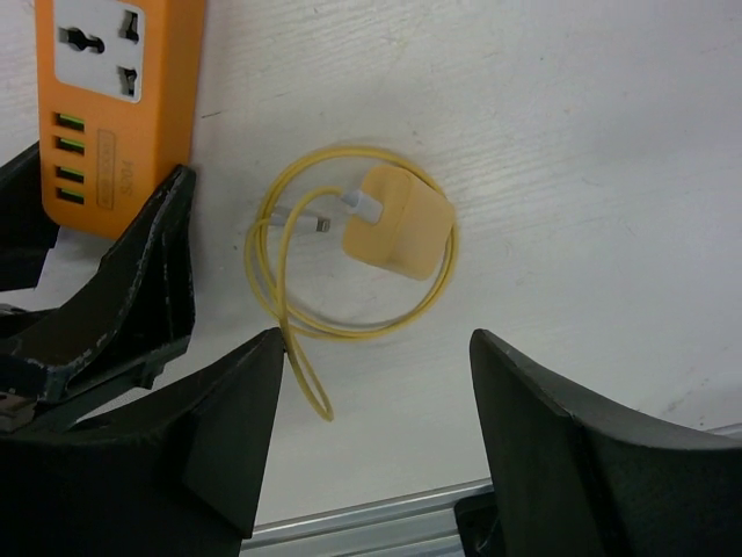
With sorted(objs, key=lambda o: o.x), would the orange socket strip appear before or after a detection at the image's centre column?
Before.

To approach the orange socket strip from the side away from the yellow plug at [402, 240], do I come in from the right or left, in the camera view?
Left.

Calling sorted(objects, key=lambda o: o.y) on pixel coordinates with y pointing down, which is last, the orange socket strip or the yellow plug?
The yellow plug.

